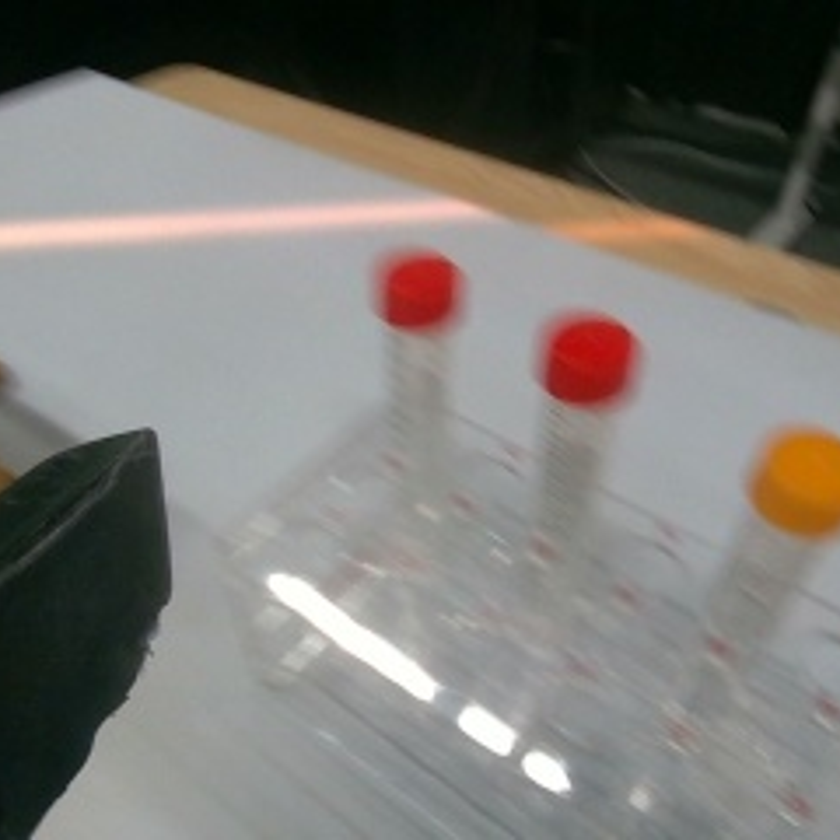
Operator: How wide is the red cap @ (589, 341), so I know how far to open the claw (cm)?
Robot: 1.8 centimetres
